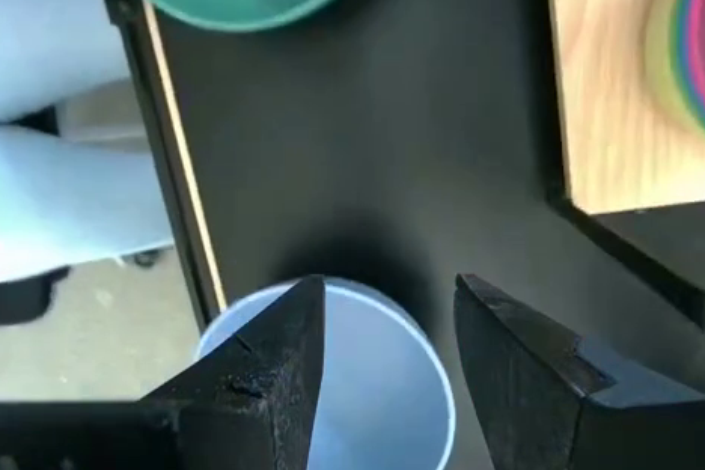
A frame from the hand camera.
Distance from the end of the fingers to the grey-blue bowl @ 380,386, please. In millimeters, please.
Estimated at 231 millimeters.
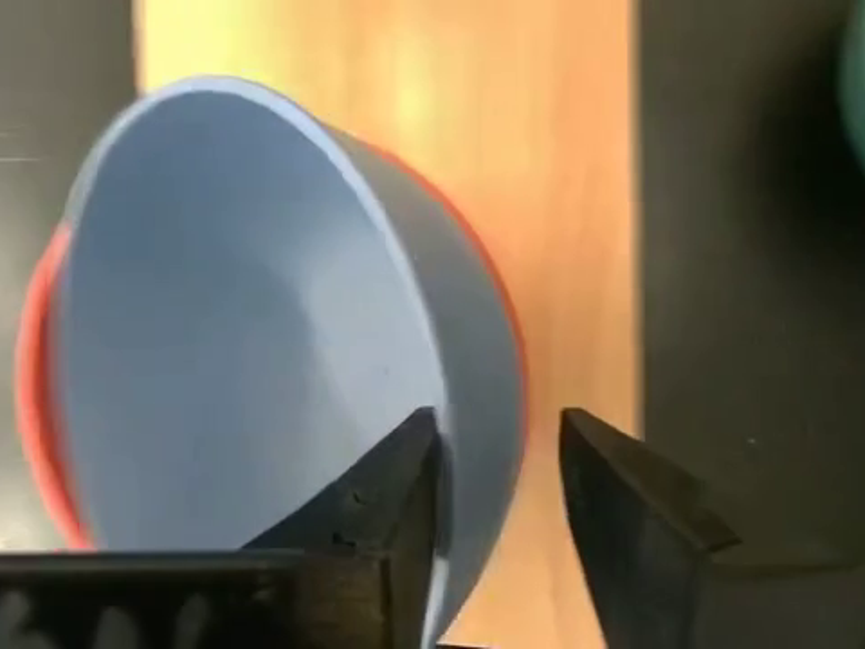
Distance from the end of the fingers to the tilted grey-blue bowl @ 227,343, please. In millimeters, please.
Estimated at 128 millimeters.
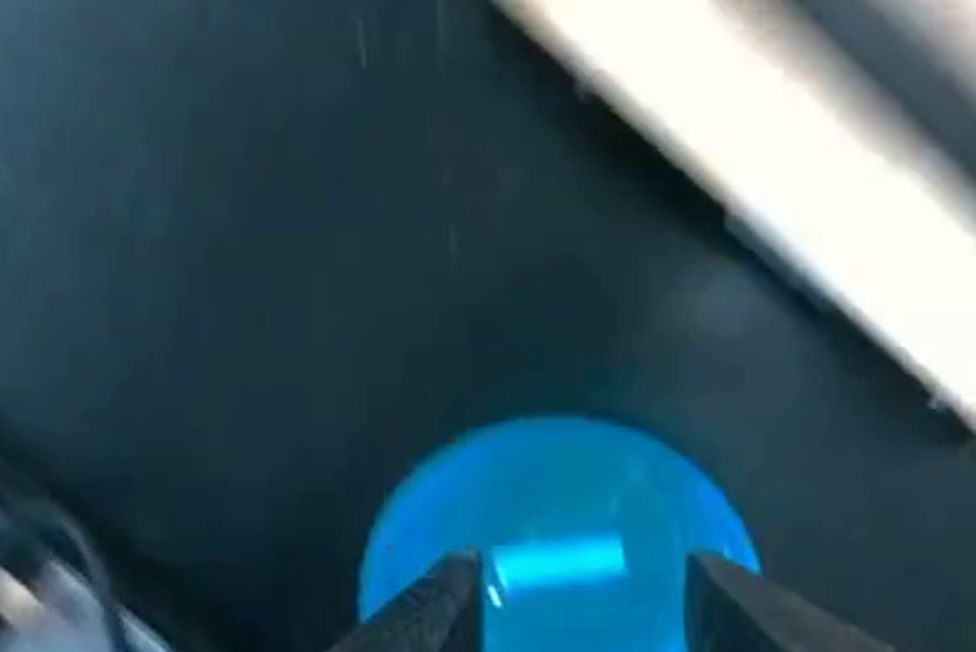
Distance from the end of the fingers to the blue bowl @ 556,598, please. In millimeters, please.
Estimated at 178 millimeters.
